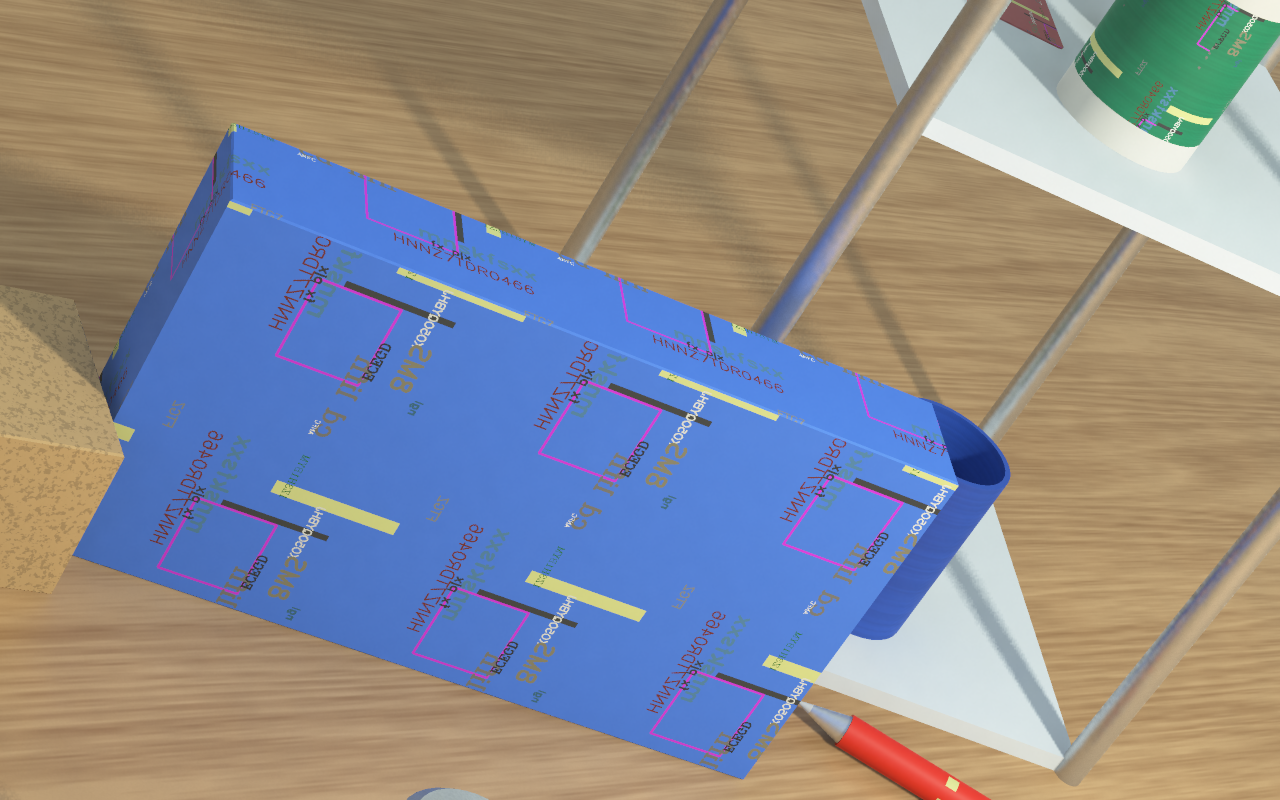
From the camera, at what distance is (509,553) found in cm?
116.8

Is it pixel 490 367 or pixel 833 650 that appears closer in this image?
pixel 490 367

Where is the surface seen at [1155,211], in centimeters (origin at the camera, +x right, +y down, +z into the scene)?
(22.5, -8.2, 122.1)

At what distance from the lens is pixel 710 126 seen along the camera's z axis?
1.80 metres

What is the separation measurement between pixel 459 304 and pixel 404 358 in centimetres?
3.3

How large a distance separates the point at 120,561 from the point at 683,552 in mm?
233

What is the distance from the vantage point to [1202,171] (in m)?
1.29

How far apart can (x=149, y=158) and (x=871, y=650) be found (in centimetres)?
44.1

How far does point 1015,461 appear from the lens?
1.65 meters

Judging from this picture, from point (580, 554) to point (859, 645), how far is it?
25.4 centimetres

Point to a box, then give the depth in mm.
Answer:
(499, 461), 1140 mm

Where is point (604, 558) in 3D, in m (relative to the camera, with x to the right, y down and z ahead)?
(-0.015, 0.067, 1.175)

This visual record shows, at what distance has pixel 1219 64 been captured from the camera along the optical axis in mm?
1232

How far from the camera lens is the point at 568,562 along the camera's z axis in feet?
3.85

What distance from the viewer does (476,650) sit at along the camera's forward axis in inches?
47.13

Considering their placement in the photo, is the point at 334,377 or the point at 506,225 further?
the point at 506,225

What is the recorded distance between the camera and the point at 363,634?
1.19 metres
